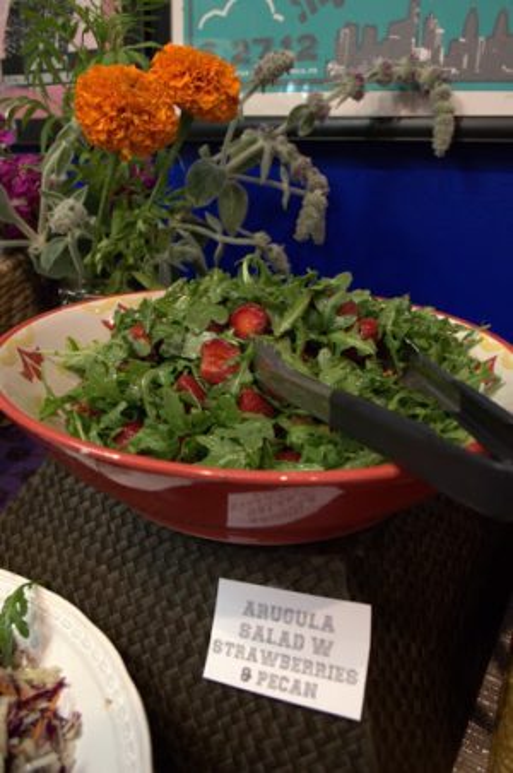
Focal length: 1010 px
<question>So how far is the green plant leaf located at (233, 206) from the green stem located at (171, 156)? Round it. Spell it out.</question>
<answer>Nine centimetres</answer>
<question>From where this photo was taken, how far away is the green stem located at (171, 156)? Round it. Spell it out.</question>
<answer>Eighty-six centimetres</answer>
<question>How much distance lies between the orange marigold flower located at (123, 110) and the white sign card located at (291, 647), point to point? Round it. Spell it out.</question>
<answer>Forty-one centimetres</answer>
<question>Tell me which of point (269, 110) and the white sign card is more distant from the lens.</question>
<answer>Point (269, 110)</answer>
<question>Checking: how far is the green plant leaf located at (233, 206) from my camera right now? Round it. Spell it out.</question>
<answer>Ninety-three centimetres</answer>
<question>Please tell me the depth of the orange marigold flower located at (123, 110) as seen from the camera. Round it. Spell it out.</question>
<answer>Seventy-three centimetres</answer>
<question>If I'm looking through this camera, how far away is point (472, 185)? Round it. Spell it out.</question>
<answer>Ninety-four centimetres</answer>
